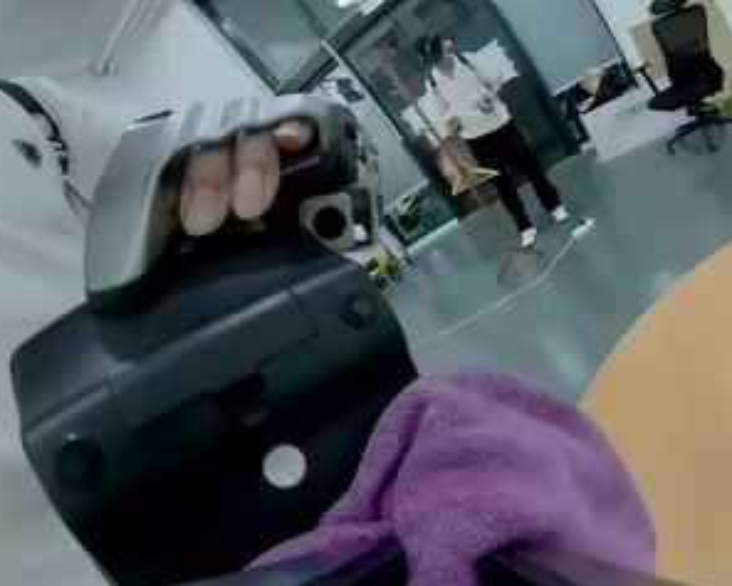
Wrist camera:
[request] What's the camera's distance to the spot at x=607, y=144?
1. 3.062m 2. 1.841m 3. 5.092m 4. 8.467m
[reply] 1. 3.062m
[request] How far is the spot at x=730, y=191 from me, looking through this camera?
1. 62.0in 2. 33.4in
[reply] 1. 62.0in
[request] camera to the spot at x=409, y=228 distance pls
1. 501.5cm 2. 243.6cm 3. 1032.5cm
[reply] 1. 501.5cm
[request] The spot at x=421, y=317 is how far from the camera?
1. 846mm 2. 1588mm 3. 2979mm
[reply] 3. 2979mm
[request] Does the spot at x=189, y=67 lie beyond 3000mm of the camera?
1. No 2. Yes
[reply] 2. Yes
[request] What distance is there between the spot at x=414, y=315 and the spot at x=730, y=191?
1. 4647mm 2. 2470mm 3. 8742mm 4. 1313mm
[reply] 2. 2470mm
